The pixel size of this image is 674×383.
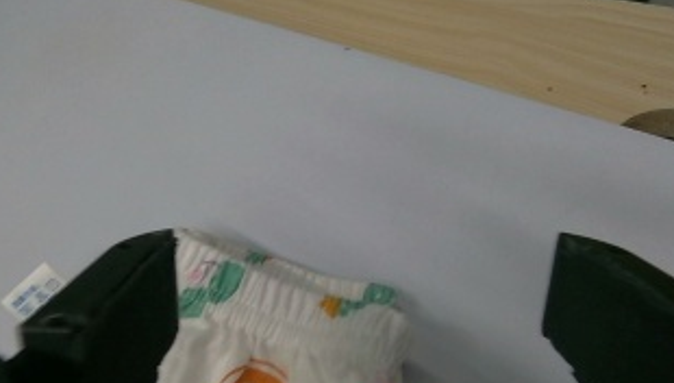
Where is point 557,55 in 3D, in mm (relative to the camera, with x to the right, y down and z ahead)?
(109, -67, 242)

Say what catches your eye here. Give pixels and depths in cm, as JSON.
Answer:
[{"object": "elastic waistband", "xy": [290, 307], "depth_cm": 14.6}, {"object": "small label", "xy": [33, 290], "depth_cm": 19.9}, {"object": "wooden table", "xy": [507, 33], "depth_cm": 25.9}]

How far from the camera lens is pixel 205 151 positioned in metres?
0.227

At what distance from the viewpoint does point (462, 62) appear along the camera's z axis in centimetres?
25.5

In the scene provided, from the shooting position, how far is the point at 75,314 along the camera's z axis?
0.207 feet

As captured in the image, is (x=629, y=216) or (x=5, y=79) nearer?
(x=629, y=216)

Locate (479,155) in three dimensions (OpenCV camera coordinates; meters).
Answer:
(0.056, -0.014, 0.191)

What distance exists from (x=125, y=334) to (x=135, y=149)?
18.8cm

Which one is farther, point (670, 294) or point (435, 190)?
point (435, 190)

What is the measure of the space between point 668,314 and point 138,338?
0.080m

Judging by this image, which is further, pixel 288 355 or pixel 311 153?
pixel 311 153

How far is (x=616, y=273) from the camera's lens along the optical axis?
3.01 inches

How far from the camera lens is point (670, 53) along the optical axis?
8.97 inches

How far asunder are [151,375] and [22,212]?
0.654ft

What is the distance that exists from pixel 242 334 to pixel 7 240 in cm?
15.5

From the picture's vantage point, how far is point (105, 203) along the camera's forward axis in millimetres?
222

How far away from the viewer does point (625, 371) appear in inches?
2.89

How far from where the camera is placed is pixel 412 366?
0.492 feet
